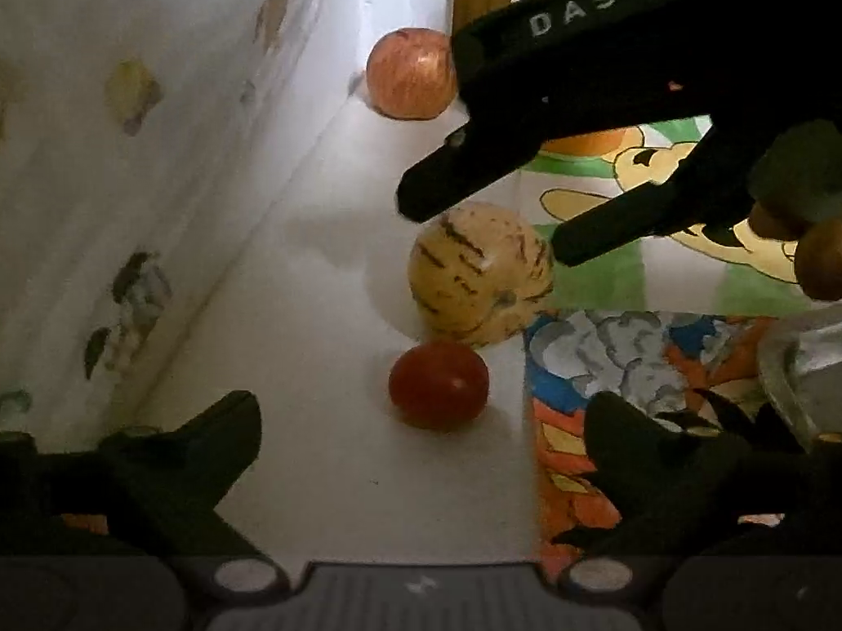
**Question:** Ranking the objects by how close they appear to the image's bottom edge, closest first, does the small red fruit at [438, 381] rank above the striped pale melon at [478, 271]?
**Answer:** yes

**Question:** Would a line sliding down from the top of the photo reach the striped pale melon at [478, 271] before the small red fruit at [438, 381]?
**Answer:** yes

